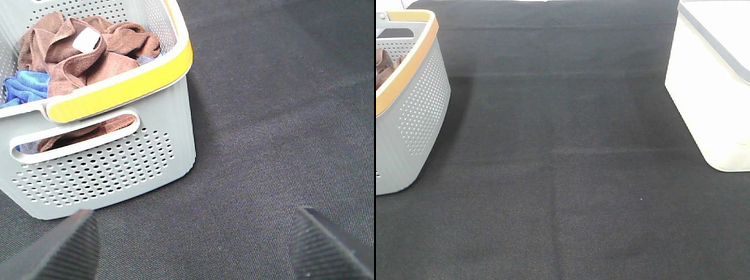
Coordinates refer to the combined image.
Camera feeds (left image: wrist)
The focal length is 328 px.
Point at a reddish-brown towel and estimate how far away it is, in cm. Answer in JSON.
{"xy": [89, 50], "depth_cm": 44.8}
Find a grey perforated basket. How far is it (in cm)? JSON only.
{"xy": [115, 173], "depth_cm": 38.1}
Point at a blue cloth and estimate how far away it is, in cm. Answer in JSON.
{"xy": [23, 87], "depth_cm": 47.4}
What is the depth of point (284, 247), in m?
0.367
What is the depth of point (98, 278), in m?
0.369
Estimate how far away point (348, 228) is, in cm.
37.2
